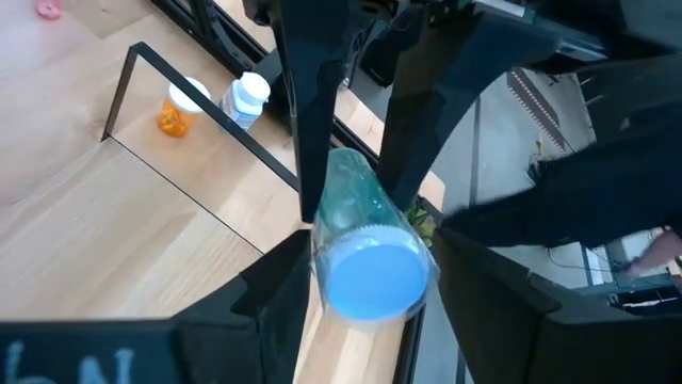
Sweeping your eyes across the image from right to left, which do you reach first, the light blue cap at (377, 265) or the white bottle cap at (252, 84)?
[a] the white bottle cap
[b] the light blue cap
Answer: b
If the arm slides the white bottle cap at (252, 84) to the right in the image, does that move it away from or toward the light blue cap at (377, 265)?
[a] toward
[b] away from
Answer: a
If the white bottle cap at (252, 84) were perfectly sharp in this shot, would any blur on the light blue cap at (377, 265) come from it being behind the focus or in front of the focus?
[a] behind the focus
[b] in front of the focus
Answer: b
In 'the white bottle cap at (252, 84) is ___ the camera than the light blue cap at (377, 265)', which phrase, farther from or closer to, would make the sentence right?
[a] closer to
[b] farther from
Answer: b
